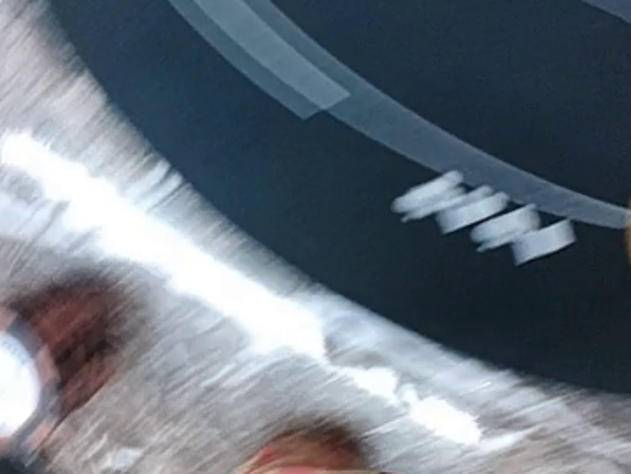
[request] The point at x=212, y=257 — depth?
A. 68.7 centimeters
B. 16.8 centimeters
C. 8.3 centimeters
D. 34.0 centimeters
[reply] B.
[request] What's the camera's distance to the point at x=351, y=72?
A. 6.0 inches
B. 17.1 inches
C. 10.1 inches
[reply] A.
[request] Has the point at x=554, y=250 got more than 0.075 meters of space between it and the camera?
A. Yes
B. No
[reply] A.
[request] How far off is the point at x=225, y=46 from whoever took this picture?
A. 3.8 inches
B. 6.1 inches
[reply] B.
